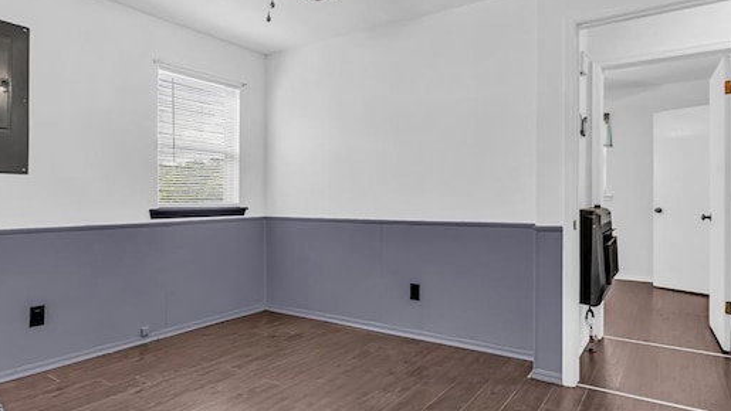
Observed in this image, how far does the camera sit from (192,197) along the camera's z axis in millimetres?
4043

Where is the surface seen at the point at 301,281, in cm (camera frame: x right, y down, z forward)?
(-60, 71, 443)

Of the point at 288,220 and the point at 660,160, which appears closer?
the point at 288,220

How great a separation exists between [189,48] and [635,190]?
560 cm

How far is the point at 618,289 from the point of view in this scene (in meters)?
5.74

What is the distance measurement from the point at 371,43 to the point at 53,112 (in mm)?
2416

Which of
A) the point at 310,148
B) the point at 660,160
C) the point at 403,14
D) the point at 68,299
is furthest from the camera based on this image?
the point at 660,160

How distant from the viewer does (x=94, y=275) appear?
3295 mm

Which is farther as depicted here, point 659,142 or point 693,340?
point 659,142

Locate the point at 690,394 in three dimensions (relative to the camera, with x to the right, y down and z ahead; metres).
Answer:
(1.79, 1.05, 2.66)

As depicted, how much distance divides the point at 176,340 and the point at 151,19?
2501 mm

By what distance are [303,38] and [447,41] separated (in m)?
1.35

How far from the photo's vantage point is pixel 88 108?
3.27m

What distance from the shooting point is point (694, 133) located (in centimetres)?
549

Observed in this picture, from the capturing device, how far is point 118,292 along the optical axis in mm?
3433

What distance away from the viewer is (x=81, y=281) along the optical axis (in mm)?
3215

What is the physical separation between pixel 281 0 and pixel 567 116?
2.10m

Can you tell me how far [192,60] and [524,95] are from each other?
2675mm

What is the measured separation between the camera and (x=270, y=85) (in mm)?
4683

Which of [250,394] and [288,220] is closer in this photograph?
[250,394]

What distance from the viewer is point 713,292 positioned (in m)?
3.72

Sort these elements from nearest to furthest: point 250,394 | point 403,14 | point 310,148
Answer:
point 250,394 < point 403,14 < point 310,148

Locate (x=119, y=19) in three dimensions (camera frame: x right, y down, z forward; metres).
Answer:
(-1.79, -1.36, 3.45)
